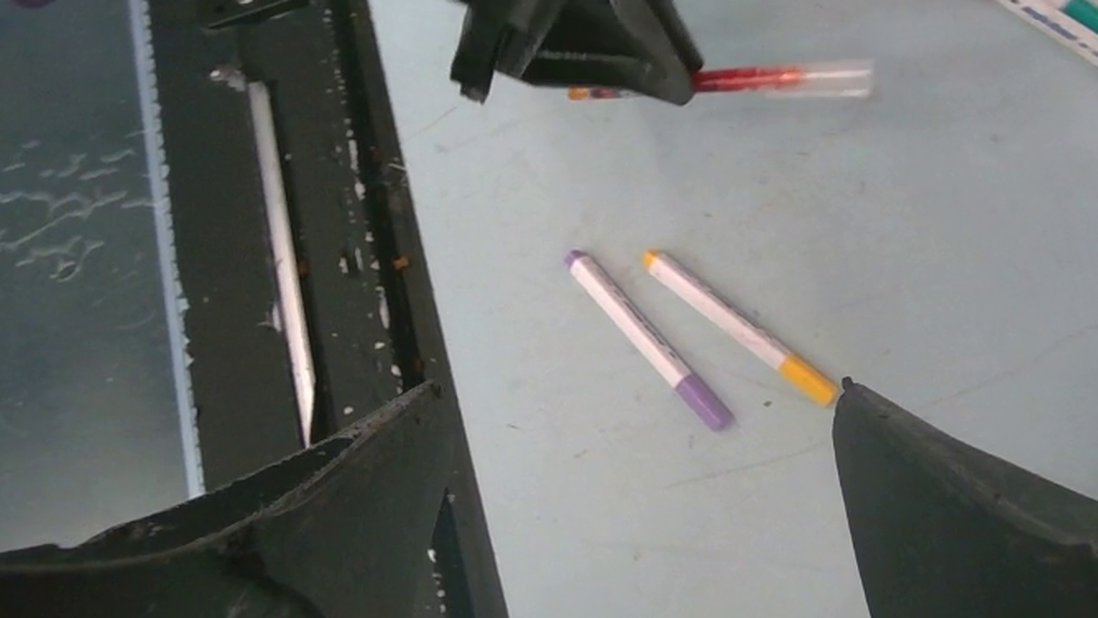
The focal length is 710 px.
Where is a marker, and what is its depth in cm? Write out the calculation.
Location: (687, 387)
Edge pixels: (569, 253), (725, 426)
Size in pixels = sqrt((725 - 569)^2 + (426 - 253)^2) = 233 px
True size ≈ 12.3 cm
Depth = focal length * true size / size in pixels = 710 * 12.3 / 233 = 37.5 cm
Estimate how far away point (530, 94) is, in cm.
41.8
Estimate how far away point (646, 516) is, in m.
0.36
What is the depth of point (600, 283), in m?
0.38
